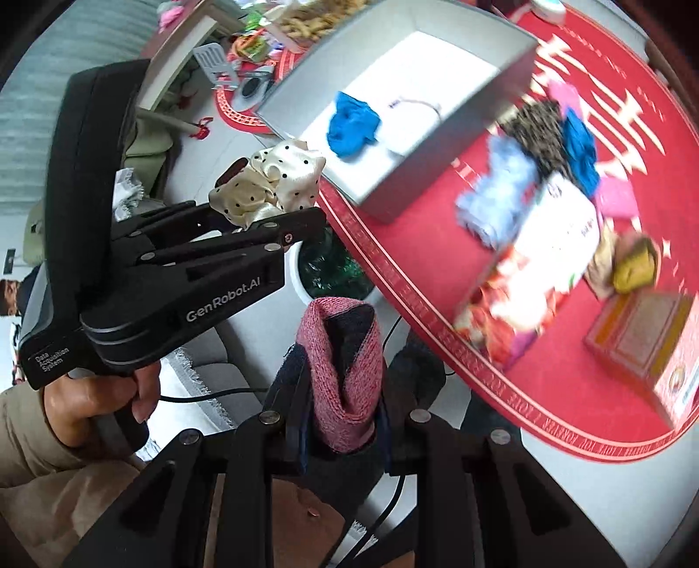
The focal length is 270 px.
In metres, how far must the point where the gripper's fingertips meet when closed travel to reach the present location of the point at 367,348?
0.039

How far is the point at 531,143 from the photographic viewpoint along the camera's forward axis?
167 mm

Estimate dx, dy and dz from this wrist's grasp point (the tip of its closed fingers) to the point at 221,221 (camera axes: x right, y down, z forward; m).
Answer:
(-0.079, -0.086, 0.027)

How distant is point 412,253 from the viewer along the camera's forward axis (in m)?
0.291

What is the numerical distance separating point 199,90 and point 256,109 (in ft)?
5.642

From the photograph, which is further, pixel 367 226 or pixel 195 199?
pixel 195 199

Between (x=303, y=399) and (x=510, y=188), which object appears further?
(x=510, y=188)

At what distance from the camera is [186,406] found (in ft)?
1.992

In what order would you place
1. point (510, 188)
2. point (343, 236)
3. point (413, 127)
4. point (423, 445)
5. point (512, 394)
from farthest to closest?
point (343, 236) > point (512, 394) > point (413, 127) > point (510, 188) > point (423, 445)

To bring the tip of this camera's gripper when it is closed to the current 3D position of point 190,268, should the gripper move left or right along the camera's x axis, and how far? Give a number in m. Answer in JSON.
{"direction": "left", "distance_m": 0.056}

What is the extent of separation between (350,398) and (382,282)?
23.6 cm

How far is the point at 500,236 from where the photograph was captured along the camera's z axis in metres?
0.215

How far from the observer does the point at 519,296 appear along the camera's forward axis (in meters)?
0.164

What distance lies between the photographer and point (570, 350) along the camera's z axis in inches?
8.38

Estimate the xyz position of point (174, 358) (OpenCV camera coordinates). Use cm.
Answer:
(-46.8, 16.7, 62.9)

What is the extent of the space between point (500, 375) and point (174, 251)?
12.18 inches

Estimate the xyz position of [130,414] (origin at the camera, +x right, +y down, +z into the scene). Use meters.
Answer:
(-0.124, 0.068, 0.110)

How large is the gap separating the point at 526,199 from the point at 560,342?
157 mm

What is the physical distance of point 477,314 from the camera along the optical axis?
0.180 m

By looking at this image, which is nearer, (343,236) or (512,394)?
(512,394)

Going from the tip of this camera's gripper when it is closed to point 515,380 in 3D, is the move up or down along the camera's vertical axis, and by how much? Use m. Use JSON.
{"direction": "down", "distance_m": 0.055}

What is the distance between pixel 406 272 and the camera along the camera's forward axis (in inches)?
11.65

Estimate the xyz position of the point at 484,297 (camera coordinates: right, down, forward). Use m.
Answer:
(0.104, -0.001, 0.177)

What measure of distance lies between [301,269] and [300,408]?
50.0cm

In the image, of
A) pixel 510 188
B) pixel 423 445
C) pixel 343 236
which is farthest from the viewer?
pixel 343 236

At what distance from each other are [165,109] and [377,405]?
2397 mm

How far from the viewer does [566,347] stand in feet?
0.707
